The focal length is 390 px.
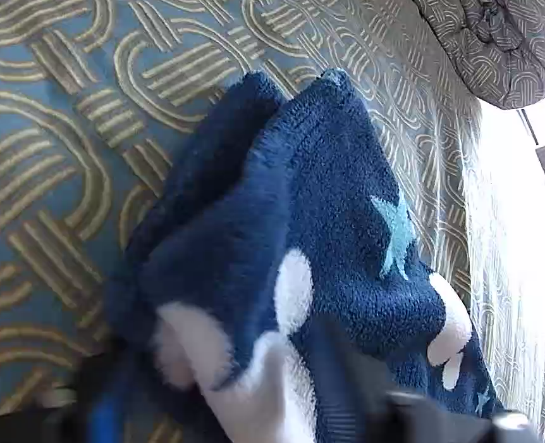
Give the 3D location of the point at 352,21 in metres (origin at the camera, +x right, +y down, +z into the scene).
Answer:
(0.084, -0.198, 0.352)

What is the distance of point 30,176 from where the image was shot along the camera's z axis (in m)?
0.113

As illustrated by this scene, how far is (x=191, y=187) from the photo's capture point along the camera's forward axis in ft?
0.439

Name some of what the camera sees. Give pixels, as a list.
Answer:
- leg-end cuff [276, 269]

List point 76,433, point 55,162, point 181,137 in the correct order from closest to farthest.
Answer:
1. point 76,433
2. point 55,162
3. point 181,137

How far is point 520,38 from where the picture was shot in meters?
0.561

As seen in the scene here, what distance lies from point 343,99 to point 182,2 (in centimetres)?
11.0

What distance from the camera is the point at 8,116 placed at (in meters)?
0.112

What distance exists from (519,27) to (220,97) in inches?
26.05

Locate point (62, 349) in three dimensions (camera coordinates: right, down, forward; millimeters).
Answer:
(-64, 40, 105)

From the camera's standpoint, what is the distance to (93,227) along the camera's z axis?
0.125m

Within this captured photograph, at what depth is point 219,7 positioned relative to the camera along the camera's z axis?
8.55 inches

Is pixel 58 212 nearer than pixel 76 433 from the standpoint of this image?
No

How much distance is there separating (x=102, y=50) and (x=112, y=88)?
0.021 meters

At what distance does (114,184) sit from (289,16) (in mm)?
208

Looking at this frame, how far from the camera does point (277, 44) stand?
246 millimetres

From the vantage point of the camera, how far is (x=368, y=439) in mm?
73

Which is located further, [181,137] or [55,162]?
[181,137]
